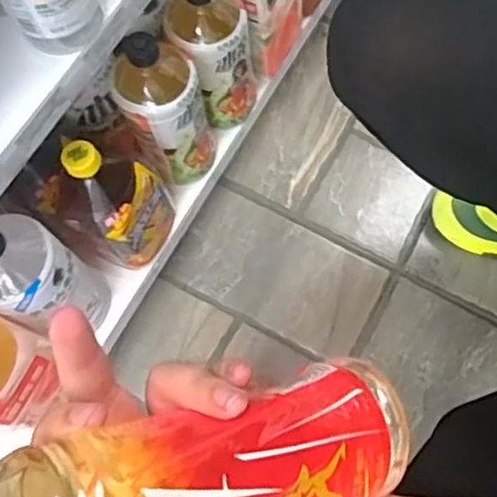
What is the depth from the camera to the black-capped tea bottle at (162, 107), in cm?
67.2
